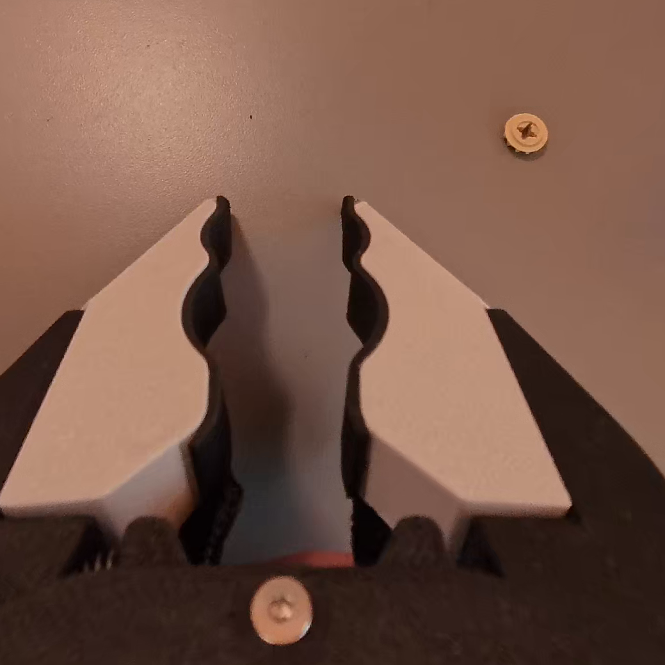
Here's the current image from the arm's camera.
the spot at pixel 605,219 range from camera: 6 in.
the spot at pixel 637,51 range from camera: 6 in.
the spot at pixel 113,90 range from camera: 6 in.
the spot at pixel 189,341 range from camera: 3 in.
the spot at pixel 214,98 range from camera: 6 in.
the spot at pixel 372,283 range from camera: 4 in.
